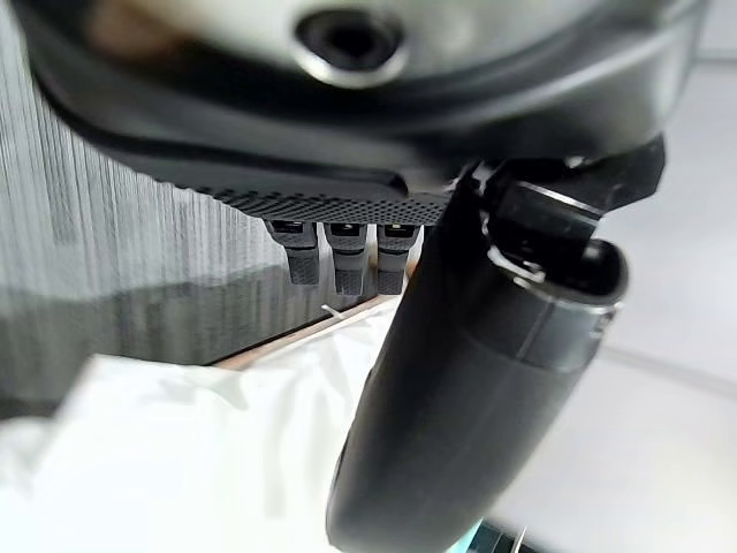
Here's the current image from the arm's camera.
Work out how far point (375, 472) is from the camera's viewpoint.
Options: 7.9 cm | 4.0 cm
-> 7.9 cm
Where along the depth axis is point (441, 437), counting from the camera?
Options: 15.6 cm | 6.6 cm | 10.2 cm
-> 6.6 cm
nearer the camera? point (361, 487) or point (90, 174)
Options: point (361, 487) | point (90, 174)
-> point (361, 487)
